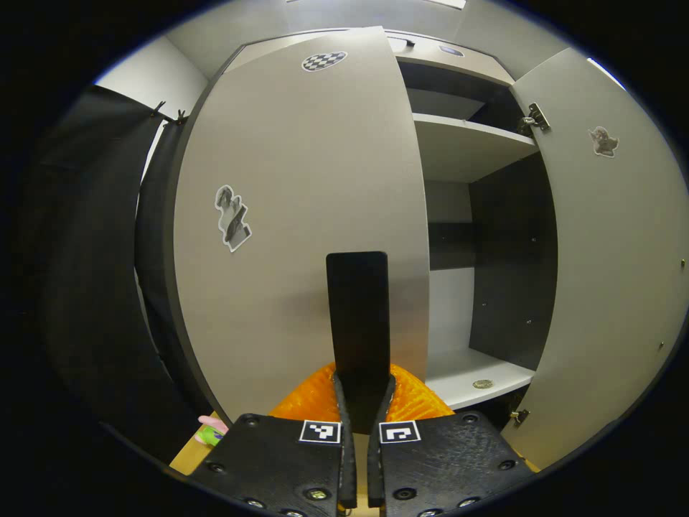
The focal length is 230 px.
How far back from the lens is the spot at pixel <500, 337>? 7.5 inches
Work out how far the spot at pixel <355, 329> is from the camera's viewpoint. 4.2 inches
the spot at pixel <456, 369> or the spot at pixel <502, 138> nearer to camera the spot at pixel <502, 138>
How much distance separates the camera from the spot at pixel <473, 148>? 6.1 inches
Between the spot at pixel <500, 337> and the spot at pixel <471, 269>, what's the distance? 4.1 inches
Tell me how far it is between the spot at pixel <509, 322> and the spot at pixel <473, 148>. 7.6 inches
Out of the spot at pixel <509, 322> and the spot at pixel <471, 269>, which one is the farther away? the spot at pixel <471, 269>
